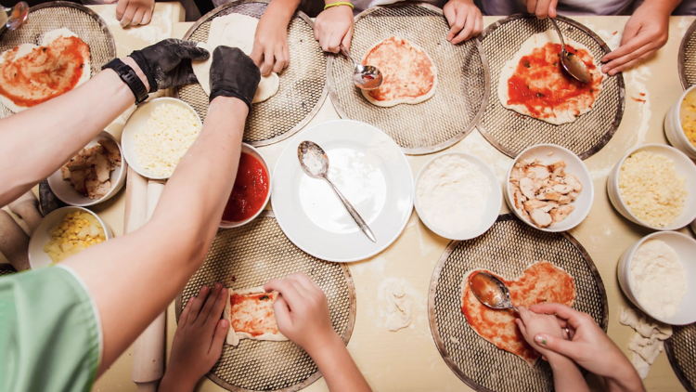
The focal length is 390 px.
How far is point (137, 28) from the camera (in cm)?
71.5
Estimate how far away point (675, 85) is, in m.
0.705
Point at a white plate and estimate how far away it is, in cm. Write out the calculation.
Pixel: (356, 181)
Edges: (286, 233), (401, 151)
Span in pixels = sqrt((401 - 286)**2 + (233 - 151)**2) = 141 px
Real span ~ 23.6 cm
Distance from the camera = focal length * real span / span in pixels = 390 * 23.6 / 141 = 65.3 cm
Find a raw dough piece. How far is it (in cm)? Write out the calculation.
Pixel: (547, 81)
Edges: (500, 71), (599, 92)
Span in pixels = sqrt((599 - 500)**2 + (92 - 71)**2) = 101 px
Real span ~ 18.1 cm
Distance from the camera = focal length * real span / span in pixels = 390 * 18.1 / 101 = 69.9 cm
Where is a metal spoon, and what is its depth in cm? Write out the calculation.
Pixel: (321, 171)
Edges: (301, 143), (375, 241)
Span in pixels = sqrt((375 - 301)**2 + (241 - 143)**2) = 123 px
Real span ~ 20.3 cm
Distance from the camera = focal length * real span / span in pixels = 390 * 20.3 / 123 = 64.4 cm
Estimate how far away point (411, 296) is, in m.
0.633
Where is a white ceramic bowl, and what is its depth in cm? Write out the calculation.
Pixel: (570, 168)
Edges: (530, 147), (583, 219)
Span in pixels = sqrt((583 - 530)**2 + (219 - 147)**2) = 89 px
Real span ~ 14.4 cm
Distance from the camera = focal length * real span / span in pixels = 390 * 14.4 / 89 = 63.1 cm
